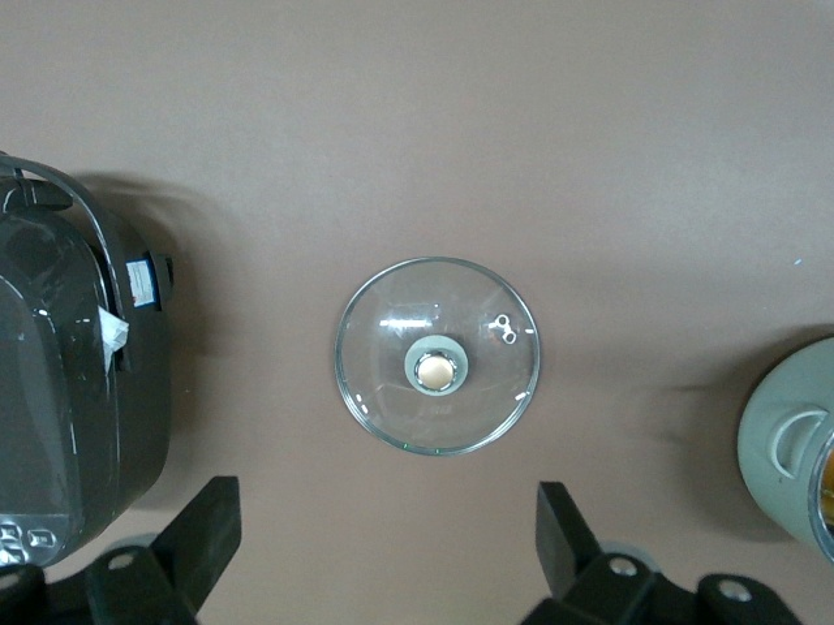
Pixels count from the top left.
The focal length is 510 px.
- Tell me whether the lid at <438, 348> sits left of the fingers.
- No.
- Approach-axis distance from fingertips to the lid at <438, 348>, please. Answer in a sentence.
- Projected onto the approach axis, the distance from the fingertips to the lid at <438, 348> comes to 0.384 meters.
